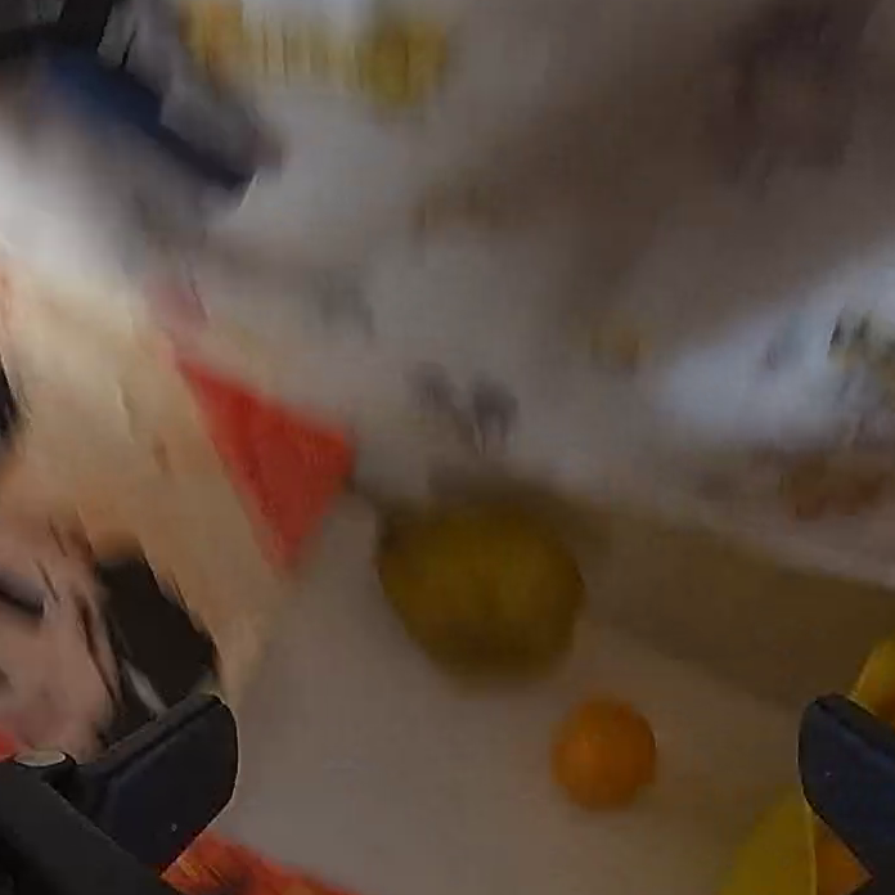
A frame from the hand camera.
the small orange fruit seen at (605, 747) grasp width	3.4cm.
